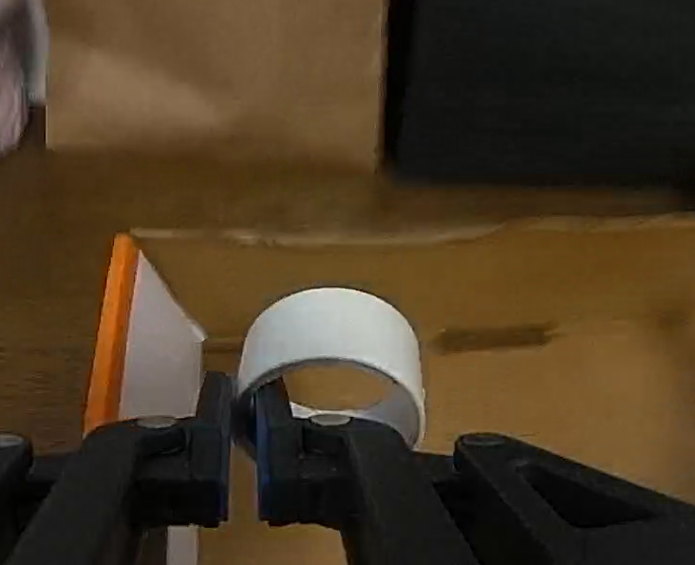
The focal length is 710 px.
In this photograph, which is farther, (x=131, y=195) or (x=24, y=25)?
(x=24, y=25)

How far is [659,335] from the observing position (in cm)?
31.8

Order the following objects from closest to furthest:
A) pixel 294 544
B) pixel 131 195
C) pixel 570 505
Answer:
pixel 570 505 < pixel 294 544 < pixel 131 195

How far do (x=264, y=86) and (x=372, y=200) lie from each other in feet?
0.30

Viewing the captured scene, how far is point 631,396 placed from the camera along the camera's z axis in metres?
0.29

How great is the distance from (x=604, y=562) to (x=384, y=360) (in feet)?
0.26

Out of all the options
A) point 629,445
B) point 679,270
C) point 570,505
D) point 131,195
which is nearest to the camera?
point 570,505

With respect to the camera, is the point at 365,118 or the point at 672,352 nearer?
the point at 672,352

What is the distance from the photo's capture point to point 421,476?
0.09 meters

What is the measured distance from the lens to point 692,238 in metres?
0.29

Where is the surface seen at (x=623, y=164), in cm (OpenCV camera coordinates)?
(18.0, -7.2, 43.0)

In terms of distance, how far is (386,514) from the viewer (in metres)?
0.08

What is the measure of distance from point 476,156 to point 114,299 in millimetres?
264

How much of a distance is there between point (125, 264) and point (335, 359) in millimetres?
118

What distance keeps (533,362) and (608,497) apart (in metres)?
0.23

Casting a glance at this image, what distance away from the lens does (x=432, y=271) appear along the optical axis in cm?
28.3

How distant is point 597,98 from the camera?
39.8 cm

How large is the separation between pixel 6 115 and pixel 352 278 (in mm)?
253

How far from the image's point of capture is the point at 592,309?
12.45 inches

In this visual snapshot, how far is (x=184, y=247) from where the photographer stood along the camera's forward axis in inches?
9.80

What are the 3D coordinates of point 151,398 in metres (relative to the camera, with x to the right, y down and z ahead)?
(-0.063, 0.039, 0.225)

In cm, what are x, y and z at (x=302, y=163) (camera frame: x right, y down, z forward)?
(-2.6, -6.8, 40.3)

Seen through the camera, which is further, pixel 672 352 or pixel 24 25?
pixel 24 25
